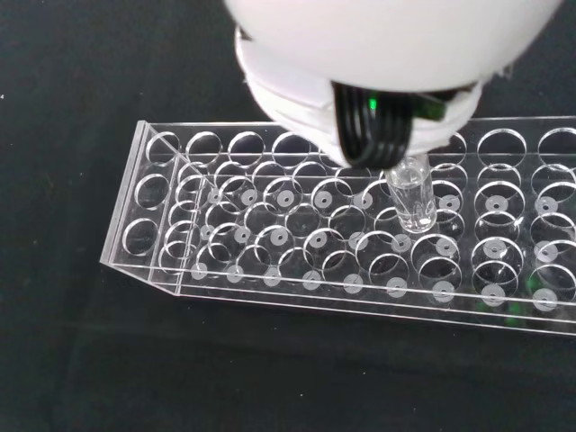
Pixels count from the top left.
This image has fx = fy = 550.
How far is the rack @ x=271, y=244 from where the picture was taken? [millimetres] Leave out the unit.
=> 316
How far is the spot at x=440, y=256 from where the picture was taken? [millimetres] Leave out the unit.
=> 284
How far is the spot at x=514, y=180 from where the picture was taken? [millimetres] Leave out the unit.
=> 288
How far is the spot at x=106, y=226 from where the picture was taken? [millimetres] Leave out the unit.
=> 362
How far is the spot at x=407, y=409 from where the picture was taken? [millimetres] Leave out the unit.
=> 271
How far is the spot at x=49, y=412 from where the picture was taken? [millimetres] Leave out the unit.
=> 327
